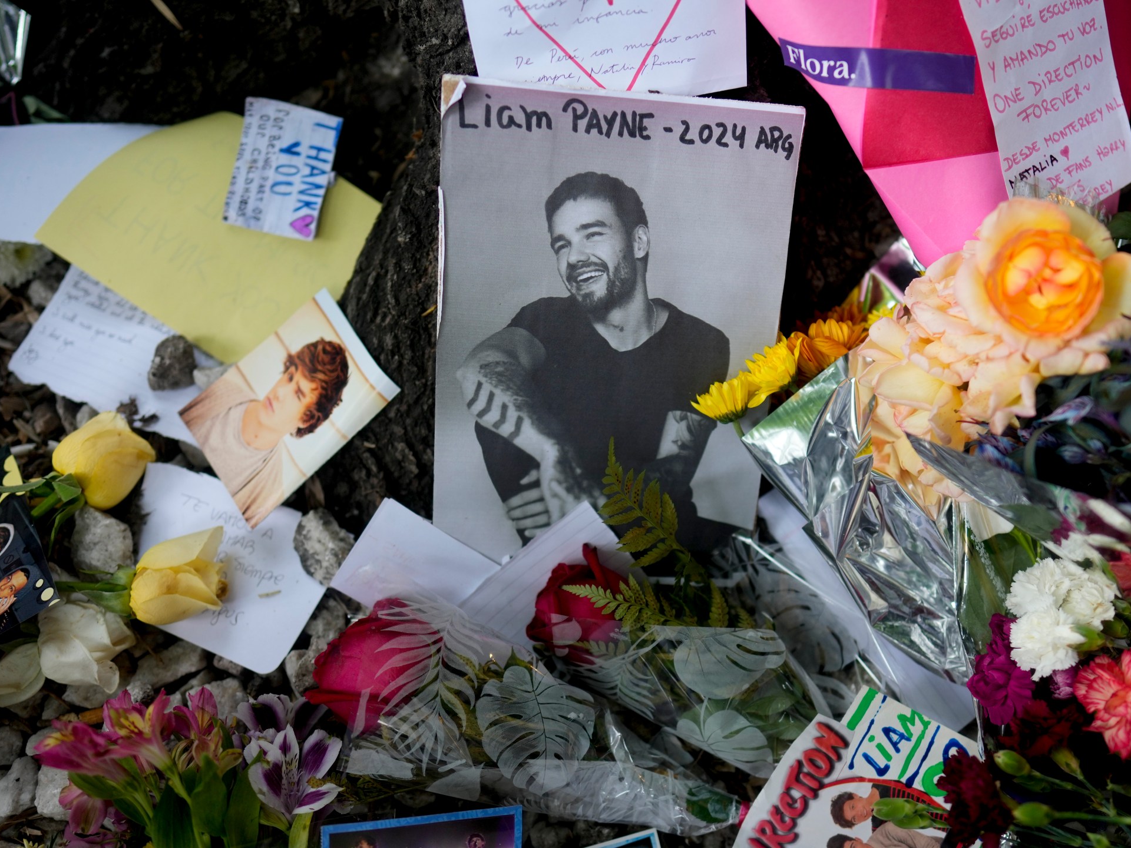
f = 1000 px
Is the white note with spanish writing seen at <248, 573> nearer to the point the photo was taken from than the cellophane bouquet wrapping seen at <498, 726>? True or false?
False.

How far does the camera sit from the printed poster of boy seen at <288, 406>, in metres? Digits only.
0.620

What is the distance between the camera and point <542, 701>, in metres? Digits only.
0.499

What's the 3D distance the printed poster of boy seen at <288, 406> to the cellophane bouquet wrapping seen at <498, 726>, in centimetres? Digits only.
25.4

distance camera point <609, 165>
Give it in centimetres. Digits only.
55.8

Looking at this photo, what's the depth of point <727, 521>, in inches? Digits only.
24.0

